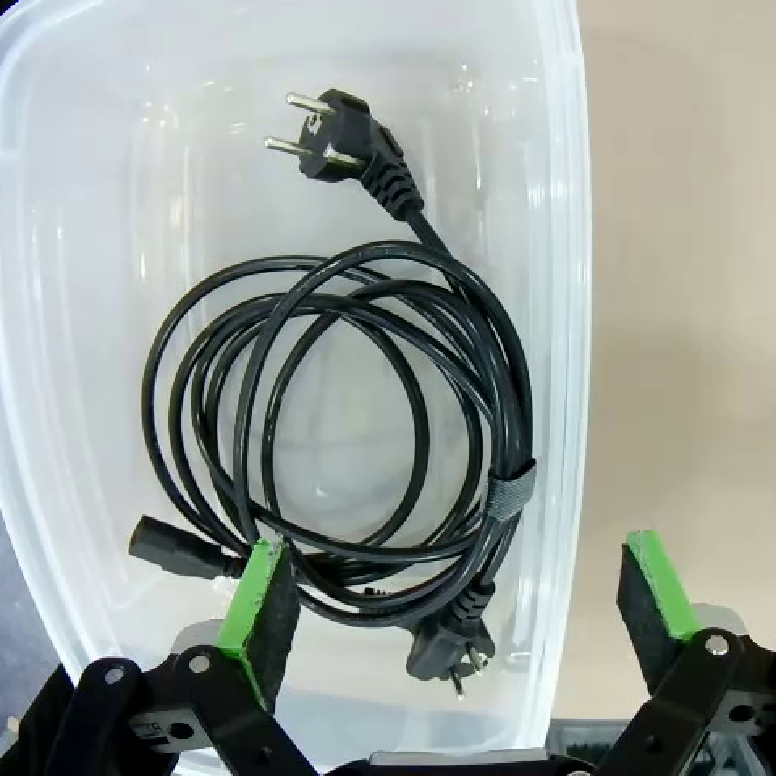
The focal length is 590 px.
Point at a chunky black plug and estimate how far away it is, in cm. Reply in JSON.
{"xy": [453, 645], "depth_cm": 22.7}
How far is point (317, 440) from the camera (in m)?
0.279
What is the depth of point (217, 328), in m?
0.248
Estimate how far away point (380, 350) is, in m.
0.266
